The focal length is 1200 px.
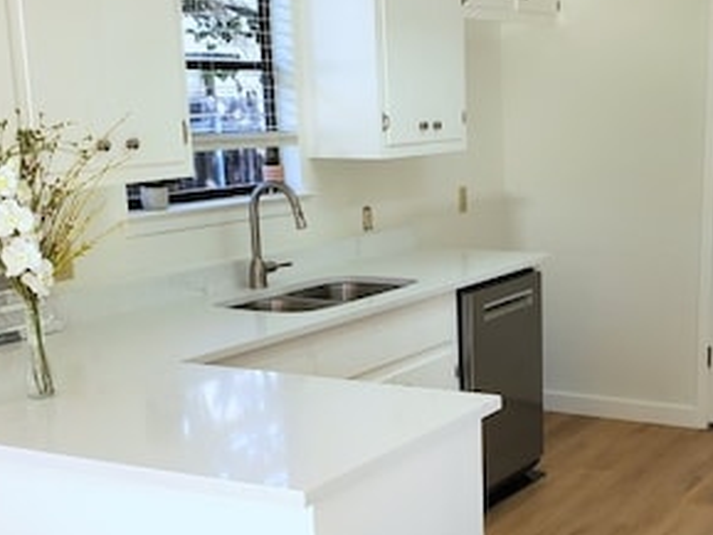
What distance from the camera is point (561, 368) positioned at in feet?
18.8

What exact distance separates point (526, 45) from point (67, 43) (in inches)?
118

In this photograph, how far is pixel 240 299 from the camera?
388cm

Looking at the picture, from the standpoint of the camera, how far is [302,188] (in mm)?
4458

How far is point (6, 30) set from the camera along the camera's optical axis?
292 cm

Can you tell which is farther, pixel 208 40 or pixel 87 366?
pixel 208 40

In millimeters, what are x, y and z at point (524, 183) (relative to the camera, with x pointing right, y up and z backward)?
(807, 400, -5756)

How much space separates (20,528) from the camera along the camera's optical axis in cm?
237

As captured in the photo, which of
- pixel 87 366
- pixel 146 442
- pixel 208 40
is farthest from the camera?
pixel 208 40

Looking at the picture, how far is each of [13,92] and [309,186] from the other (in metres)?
1.67

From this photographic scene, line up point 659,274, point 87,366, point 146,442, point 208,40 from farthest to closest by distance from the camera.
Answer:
point 659,274
point 208,40
point 87,366
point 146,442

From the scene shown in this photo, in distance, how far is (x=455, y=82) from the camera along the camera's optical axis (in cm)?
467

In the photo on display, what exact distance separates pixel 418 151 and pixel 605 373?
176 centimetres

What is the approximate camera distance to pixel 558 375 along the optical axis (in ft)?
18.9

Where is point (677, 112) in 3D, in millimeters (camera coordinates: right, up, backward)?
(1422, 689, -5284)

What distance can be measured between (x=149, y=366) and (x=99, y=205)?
859mm

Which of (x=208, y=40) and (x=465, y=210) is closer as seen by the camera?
(x=208, y=40)

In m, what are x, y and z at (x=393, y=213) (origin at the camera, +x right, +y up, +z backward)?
(0.16, 0.22, -4.98)

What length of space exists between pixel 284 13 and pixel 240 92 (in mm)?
336

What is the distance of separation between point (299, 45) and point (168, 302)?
109 cm

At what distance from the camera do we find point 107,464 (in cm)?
215

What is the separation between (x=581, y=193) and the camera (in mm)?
5583
